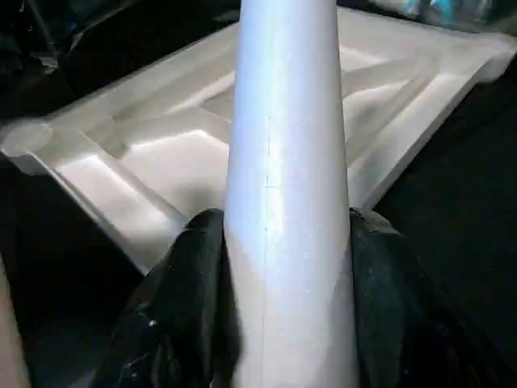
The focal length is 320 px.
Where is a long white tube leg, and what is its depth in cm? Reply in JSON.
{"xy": [286, 222], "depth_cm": 9.0}
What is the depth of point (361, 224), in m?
0.093
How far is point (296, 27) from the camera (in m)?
0.107
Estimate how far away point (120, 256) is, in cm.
29.5
